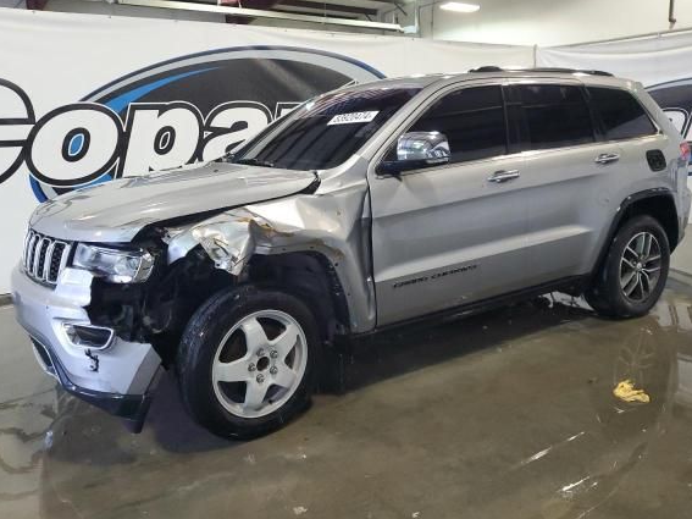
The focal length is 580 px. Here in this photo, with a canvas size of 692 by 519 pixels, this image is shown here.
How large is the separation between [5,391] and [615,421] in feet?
11.2

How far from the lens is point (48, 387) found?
11.6ft

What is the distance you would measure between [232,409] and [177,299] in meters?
0.57

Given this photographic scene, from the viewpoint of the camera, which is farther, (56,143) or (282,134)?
(56,143)

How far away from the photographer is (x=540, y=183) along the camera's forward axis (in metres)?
3.46

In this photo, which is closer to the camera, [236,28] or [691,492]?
[691,492]

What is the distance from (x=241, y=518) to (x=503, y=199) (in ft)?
7.11

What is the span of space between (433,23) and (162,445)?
14655 millimetres

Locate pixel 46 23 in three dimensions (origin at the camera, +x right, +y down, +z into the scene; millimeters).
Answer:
(-2768, -2181, 5309)

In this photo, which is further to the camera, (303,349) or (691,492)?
(303,349)

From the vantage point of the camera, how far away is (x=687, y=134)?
782cm

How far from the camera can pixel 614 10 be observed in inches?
415

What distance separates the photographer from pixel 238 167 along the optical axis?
331 centimetres

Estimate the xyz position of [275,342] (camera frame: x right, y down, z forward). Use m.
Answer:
(-0.33, 0.39, 2.72)

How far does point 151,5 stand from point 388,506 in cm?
639

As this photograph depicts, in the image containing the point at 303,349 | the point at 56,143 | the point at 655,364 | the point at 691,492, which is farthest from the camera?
the point at 56,143

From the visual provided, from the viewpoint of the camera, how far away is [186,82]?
6.09 meters

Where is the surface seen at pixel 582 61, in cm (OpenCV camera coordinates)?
(362, -302, 879)

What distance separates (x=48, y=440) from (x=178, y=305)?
3.42 feet

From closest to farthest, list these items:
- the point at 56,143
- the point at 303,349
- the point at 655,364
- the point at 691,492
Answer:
1. the point at 691,492
2. the point at 303,349
3. the point at 655,364
4. the point at 56,143

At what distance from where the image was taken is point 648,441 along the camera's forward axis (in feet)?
8.75

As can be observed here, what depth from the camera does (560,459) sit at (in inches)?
100

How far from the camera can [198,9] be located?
7.18 metres
